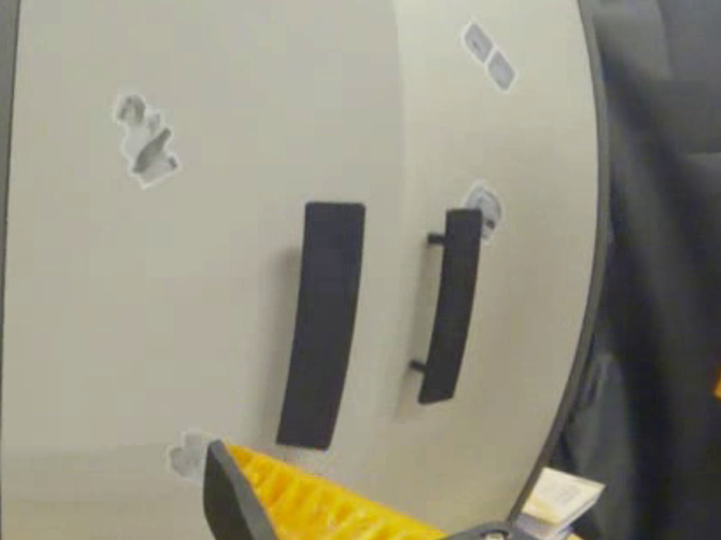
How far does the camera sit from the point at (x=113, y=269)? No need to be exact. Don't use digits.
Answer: thirty-seven centimetres
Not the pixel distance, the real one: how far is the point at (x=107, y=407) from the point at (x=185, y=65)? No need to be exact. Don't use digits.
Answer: thirty centimetres
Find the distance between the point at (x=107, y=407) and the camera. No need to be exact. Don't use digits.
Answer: thirty-eight centimetres
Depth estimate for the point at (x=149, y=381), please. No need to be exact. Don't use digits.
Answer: thirty-nine centimetres
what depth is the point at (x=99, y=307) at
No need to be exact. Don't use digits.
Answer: thirty-seven centimetres
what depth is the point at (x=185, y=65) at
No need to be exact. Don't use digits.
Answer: thirty-six centimetres
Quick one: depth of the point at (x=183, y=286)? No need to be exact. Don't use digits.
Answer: thirty-nine centimetres
